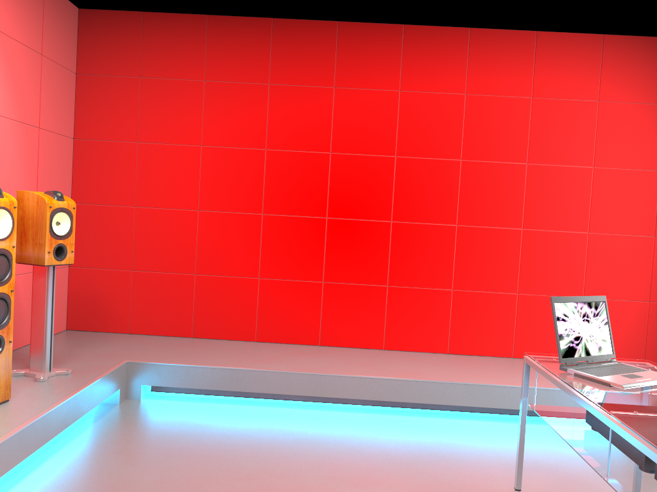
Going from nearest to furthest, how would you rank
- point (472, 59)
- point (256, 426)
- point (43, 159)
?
point (256, 426)
point (43, 159)
point (472, 59)

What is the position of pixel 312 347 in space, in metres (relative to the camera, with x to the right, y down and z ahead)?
(-0.13, 0.78, 4.37)

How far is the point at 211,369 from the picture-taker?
365cm

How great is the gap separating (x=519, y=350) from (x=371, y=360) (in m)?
1.21

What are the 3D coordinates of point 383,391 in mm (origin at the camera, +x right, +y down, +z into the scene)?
(354, 926, 3627)

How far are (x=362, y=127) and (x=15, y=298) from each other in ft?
8.89

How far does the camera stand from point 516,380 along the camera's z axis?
375 centimetres

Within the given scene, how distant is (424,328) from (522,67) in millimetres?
2120

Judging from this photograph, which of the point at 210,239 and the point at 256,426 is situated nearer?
the point at 256,426

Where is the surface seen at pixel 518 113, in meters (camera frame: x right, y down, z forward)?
(1.44, -1.01, 4.32)

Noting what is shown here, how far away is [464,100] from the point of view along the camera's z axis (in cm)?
433

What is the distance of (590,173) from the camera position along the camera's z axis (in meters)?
4.32

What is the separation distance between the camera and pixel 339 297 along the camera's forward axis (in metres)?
4.41

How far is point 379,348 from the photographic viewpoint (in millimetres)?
4423

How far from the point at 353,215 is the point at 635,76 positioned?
7.74 feet

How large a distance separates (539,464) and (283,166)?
2674 millimetres

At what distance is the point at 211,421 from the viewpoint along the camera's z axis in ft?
11.1

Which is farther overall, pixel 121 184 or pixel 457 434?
pixel 121 184

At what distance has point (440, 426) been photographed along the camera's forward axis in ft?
11.5

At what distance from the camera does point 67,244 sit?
3240 millimetres

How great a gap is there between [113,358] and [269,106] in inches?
84.6

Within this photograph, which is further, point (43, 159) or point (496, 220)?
point (496, 220)

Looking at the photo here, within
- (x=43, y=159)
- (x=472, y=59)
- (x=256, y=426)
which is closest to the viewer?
(x=256, y=426)
